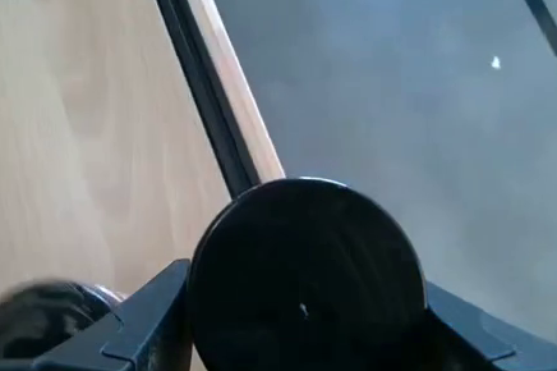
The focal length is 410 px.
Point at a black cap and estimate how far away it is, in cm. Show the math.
Location: (307, 285)
Edges: (188, 303), (424, 303)
Apparent span = 424 − 188 = 236 px
Real span ≈ 4.4 cm
Distance = focal length × real span ÷ apparent span = 410 × 4.4 ÷ 236 = 7.6 cm
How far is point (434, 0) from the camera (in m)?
1.397
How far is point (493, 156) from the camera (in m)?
1.291
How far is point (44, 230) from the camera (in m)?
0.213
